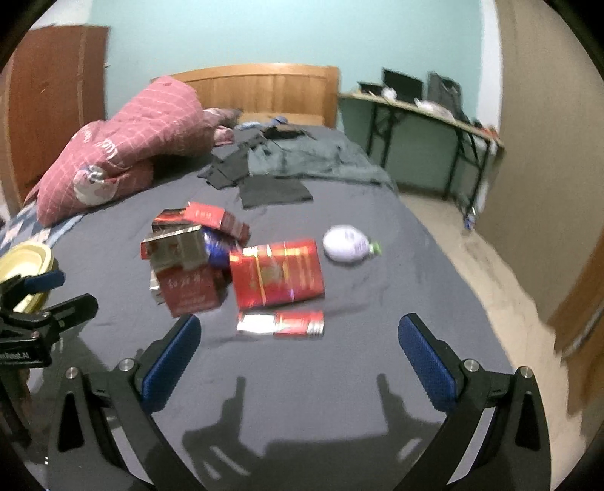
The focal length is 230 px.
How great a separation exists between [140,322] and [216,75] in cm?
175.3

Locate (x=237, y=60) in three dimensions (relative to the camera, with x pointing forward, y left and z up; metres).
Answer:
(1.219, 0.444, 1.362)

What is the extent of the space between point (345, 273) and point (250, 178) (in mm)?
341

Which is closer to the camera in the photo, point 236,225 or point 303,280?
point 303,280

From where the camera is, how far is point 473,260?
112.3 centimetres

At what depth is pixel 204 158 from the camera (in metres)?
0.73

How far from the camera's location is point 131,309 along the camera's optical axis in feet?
0.70

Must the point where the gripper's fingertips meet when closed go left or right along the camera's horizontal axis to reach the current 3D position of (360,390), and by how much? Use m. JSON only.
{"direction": "right", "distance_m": 0.049}

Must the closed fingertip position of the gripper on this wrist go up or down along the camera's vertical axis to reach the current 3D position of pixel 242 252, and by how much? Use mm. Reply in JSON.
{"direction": "up", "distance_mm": 34}

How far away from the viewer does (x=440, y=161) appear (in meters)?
1.63

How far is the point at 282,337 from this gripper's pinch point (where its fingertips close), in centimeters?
8.8

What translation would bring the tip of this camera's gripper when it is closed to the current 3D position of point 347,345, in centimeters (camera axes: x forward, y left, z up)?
(6.8, -4.3, -5.1)

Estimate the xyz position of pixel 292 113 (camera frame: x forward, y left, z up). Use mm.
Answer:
(1456, 47, 968)

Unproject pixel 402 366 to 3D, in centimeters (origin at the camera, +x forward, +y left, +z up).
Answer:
(17.8, -9.4, -10.6)

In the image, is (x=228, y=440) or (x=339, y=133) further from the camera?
(x=339, y=133)

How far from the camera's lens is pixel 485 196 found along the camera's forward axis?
1.37m

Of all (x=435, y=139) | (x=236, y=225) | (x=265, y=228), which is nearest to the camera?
(x=236, y=225)

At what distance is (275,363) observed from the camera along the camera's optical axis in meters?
0.18

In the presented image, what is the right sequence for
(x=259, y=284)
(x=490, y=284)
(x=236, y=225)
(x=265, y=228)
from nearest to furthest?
(x=259, y=284)
(x=236, y=225)
(x=265, y=228)
(x=490, y=284)

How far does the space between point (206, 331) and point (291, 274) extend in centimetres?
10.2

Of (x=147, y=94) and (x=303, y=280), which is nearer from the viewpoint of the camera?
(x=303, y=280)

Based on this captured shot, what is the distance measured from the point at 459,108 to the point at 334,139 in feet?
4.14

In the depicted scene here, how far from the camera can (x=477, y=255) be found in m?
1.17

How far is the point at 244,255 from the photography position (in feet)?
0.73

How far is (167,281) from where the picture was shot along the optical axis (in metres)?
0.20

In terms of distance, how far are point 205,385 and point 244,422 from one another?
0.05 m

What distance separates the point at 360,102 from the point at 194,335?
5.893 feet
